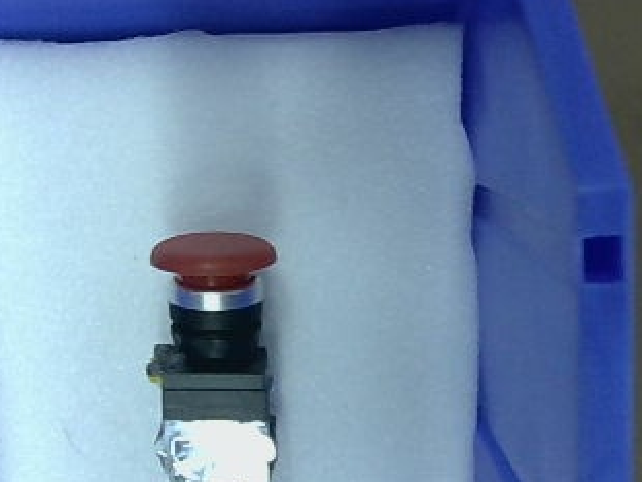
[request] Are the camera and pixel column 575, row 29 more than 0.1 metres apart?
[reply] yes
[request] What's the as-the-crow-flies distance from pixel column 503, row 204 to pixel column 501, row 270 (metres)? A rough figure will do. Answer in a sentence.
[reply] The estimated distance from pixel column 501, row 270 to pixel column 503, row 204 is 0.02 metres.
[request] How far is pixel column 192, row 392 away from pixel column 42, row 132 (metres)? A rough figure will do. Answer in a sentence.
[reply] From pixel column 192, row 392 to pixel column 42, row 132 it is 0.10 metres.
[request] i need the depth for pixel column 42, row 132
I need it in metres. A rough figure will do. Answer in a sentence.
[reply] The photo places pixel column 42, row 132 at a depth of 0.30 metres.
[request] What depth does the camera see pixel column 519, row 130 at (metres)? A rough figure will do. Answer in a sentence.
[reply] In camera coordinates, pixel column 519, row 130 has a depth of 0.25 metres.
[request] what depth is pixel column 501, row 270 at
I need it in metres. A rough figure will do. Tell me briefly.
[reply] Pixel column 501, row 270 sits 0.28 metres from the camera.
